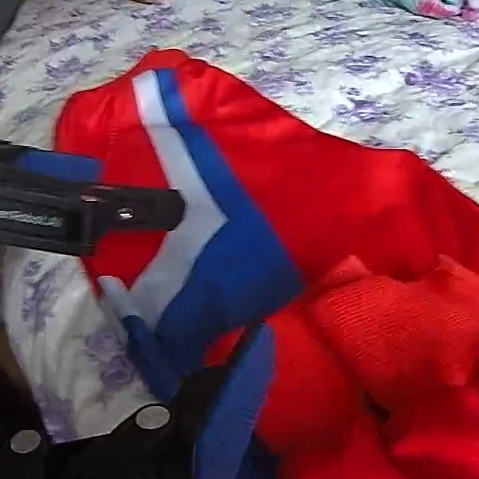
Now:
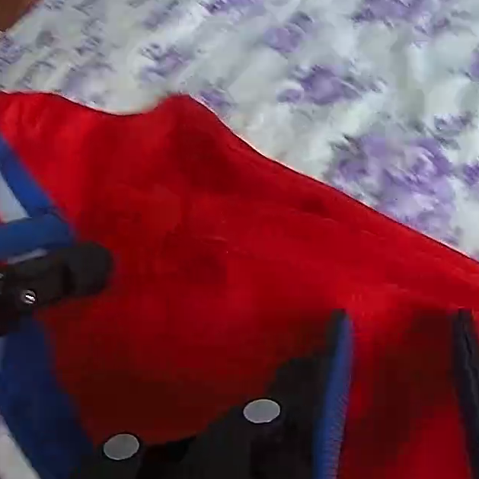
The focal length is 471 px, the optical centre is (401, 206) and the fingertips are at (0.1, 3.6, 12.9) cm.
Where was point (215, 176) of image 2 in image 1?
[464, 233]
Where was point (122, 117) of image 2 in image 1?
[341, 141]
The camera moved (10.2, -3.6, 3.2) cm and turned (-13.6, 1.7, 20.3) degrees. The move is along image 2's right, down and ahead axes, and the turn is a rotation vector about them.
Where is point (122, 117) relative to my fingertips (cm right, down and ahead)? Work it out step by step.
Match in image 1: (341, 141)
Lens distortion: too large to triangulate
Depth by eye ~ 24.7 cm
Right of the camera ~ -17.0 cm
Down from the camera ~ -5.4 cm
Offset = (right, down, depth) - fingertips = (-17.0, -5.4, 24.7) - (0.1, 3.6, 12.9) = (-17.1, -9.0, 11.8) cm
Between the fingers? no
